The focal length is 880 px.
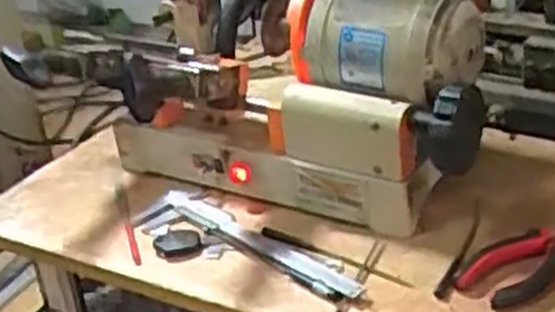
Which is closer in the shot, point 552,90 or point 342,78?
point 342,78

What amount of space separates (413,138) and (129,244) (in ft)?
0.785

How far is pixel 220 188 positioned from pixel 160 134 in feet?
0.229

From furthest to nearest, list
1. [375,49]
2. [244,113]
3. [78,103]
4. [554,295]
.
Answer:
[78,103], [244,113], [375,49], [554,295]

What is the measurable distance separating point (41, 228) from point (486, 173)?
1.227ft

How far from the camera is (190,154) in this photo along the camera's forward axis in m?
0.772

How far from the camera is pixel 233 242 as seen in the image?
2.298 ft

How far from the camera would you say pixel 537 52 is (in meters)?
0.814

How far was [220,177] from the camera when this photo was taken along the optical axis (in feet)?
2.511

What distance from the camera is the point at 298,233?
712 millimetres

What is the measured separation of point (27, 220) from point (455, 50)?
38.3 cm

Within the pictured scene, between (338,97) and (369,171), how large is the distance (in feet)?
0.214

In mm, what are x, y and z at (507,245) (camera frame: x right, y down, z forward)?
(171, 67, 648)

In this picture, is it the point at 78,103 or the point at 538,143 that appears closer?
the point at 538,143

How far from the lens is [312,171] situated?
0.709 m

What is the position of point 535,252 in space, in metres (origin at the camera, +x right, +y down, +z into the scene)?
(0.191, 0.071, 0.643)

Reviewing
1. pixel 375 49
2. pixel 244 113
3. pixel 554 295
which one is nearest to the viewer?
pixel 554 295

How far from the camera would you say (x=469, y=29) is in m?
0.713

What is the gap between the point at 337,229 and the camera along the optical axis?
0.701m

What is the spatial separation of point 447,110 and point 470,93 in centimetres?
2.4

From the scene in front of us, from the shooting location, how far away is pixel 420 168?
67.7 cm

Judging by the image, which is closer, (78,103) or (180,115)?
(180,115)

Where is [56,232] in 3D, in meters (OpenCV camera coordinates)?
(-0.177, 0.061, 0.731)
